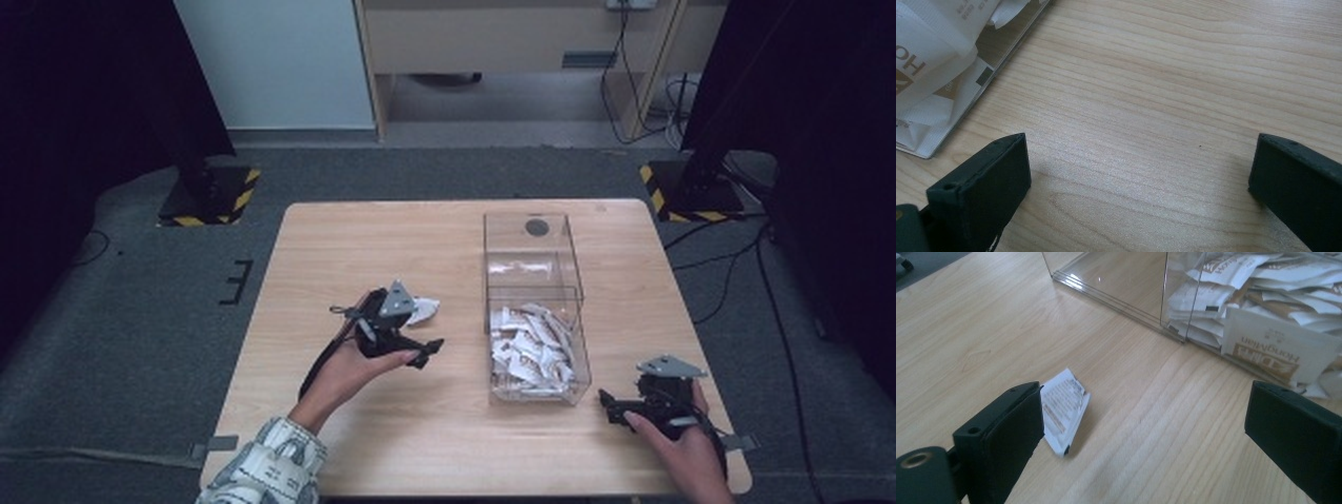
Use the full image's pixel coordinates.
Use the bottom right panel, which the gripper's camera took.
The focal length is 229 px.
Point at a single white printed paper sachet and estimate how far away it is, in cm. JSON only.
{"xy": [1062, 408], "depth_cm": 17.9}
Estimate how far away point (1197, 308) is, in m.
0.178
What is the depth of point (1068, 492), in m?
0.153
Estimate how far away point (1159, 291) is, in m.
0.255
